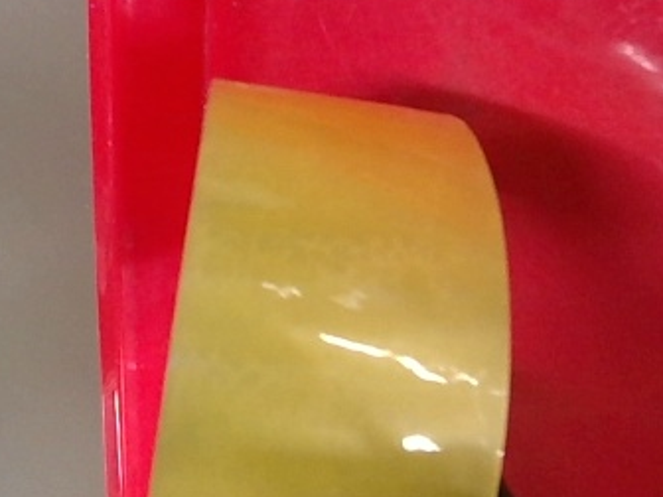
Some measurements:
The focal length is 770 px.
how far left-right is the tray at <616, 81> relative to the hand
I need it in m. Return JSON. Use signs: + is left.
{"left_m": -0.082}
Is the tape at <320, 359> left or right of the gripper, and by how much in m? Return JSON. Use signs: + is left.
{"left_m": -0.018}
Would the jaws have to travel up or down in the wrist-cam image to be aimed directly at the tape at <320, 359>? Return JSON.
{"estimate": "up"}
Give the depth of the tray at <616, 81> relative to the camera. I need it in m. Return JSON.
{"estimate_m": 0.155}
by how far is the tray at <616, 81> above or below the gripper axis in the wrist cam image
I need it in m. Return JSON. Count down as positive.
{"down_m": -0.077}
